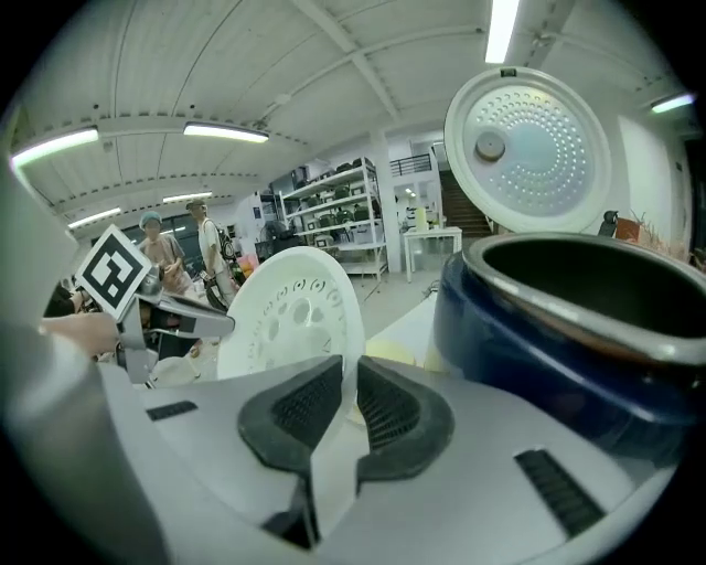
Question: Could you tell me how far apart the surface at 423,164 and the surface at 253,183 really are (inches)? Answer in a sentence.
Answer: The estimated distance from the surface at 253,183 to the surface at 423,164 is 249 in.

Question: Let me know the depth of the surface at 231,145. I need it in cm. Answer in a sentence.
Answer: The surface at 231,145 is at a depth of 214 cm.

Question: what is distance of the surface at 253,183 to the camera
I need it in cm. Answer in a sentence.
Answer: The camera is separated from the surface at 253,183 by 420 cm.

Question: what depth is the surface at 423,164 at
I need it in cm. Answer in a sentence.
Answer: The range from the camera to the surface at 423,164 is 576 cm.

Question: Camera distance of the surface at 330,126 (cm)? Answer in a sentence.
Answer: The surface at 330,126 is at a depth of 239 cm.

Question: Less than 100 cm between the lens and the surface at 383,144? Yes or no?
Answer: No.

